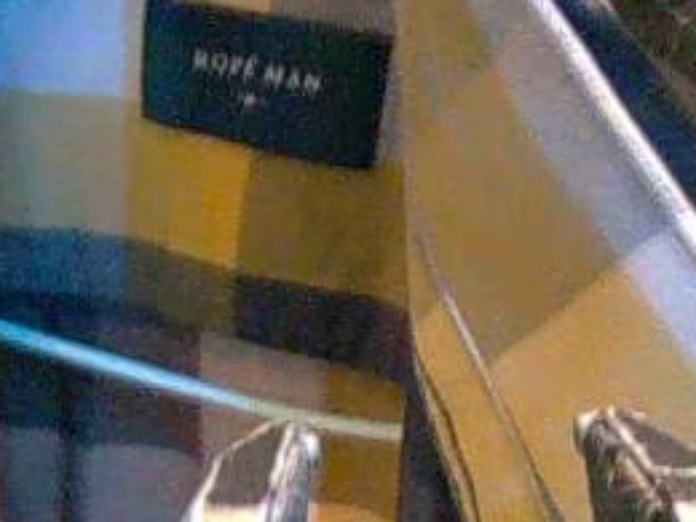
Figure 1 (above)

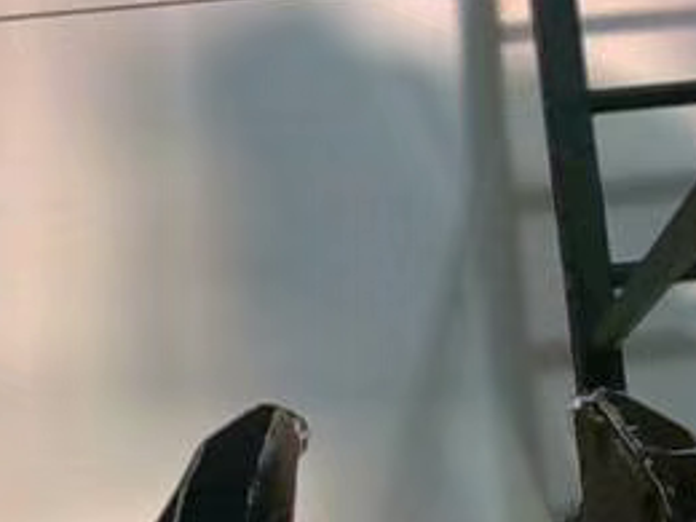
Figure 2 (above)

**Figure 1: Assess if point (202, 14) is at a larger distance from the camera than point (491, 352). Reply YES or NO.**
YES.

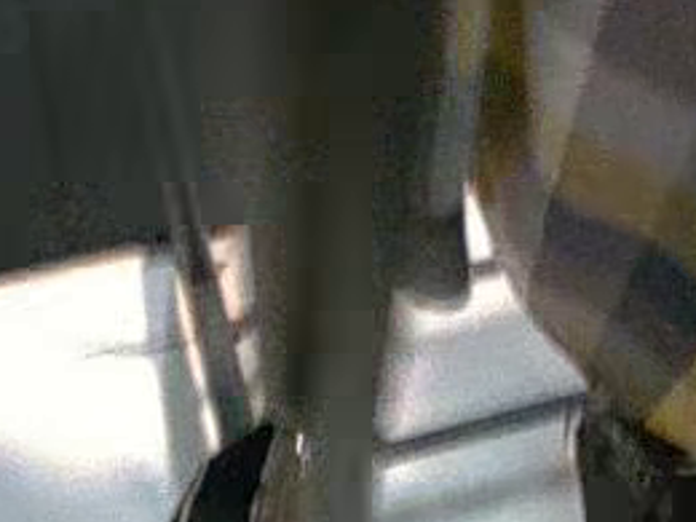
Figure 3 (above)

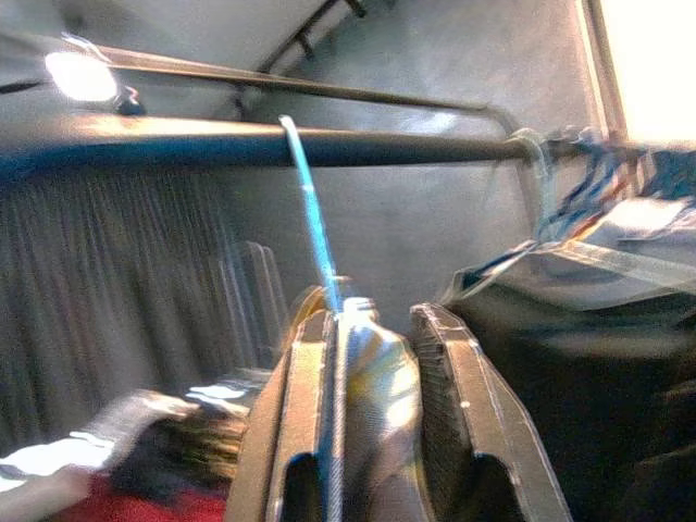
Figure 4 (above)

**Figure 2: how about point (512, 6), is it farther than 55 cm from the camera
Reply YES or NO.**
YES.

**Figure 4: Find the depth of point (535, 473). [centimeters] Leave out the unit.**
6.4

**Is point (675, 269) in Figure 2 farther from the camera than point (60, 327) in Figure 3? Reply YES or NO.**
NO.

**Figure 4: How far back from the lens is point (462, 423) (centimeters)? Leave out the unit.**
7.1

